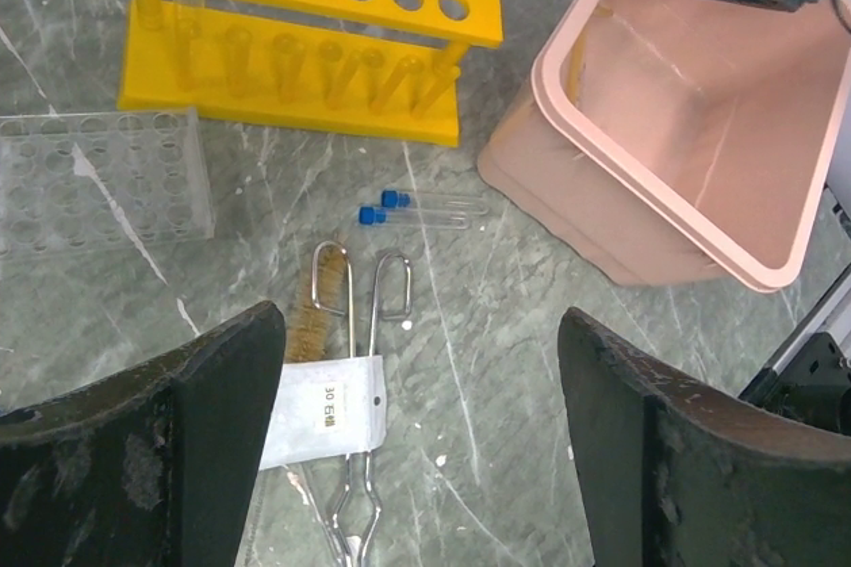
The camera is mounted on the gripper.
(1) If the yellow rack at [232, 79] must end up exactly halfway across the photo, which way does it travel, left or right?
Solution: right
(2) Suppose the picture were reflected as in a mirror. Where would the white packet at [328, 418] sit relative to the gripper, left or right?
Solution: right
